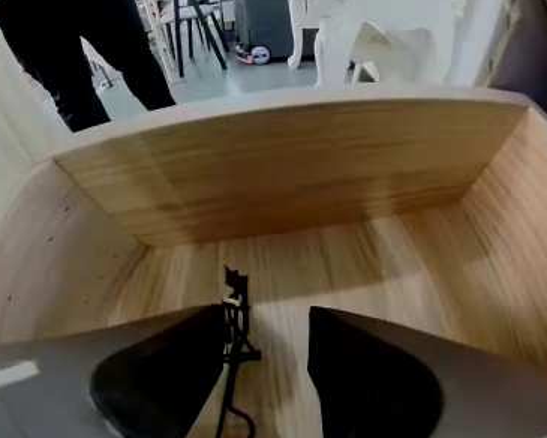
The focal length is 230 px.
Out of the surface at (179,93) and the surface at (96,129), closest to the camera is the surface at (96,129).
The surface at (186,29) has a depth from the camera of 1424 mm.
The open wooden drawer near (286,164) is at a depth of 113 mm.
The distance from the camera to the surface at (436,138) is 107 mm.
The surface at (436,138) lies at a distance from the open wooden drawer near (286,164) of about 87 mm.
